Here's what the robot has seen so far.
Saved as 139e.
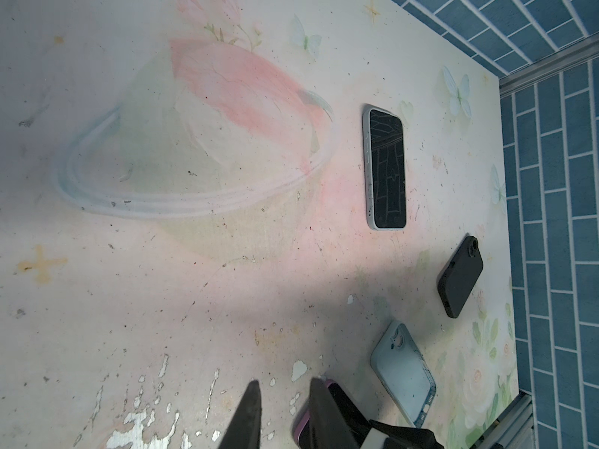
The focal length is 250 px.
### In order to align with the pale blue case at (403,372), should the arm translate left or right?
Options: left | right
right

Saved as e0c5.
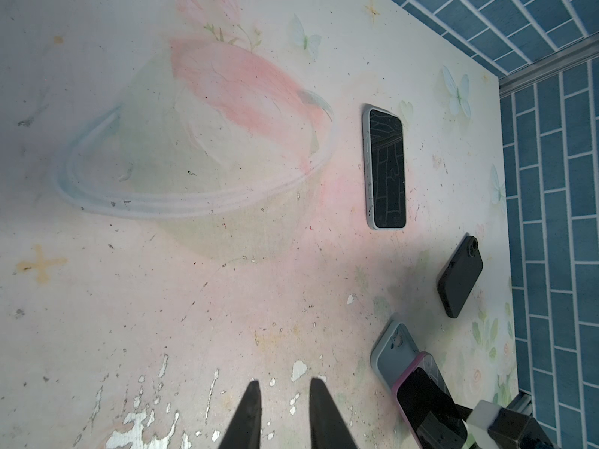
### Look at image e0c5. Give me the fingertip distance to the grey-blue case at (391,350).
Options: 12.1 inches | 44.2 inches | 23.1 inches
12.1 inches

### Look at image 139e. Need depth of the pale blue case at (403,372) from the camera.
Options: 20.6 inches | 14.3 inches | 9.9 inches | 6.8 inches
14.3 inches

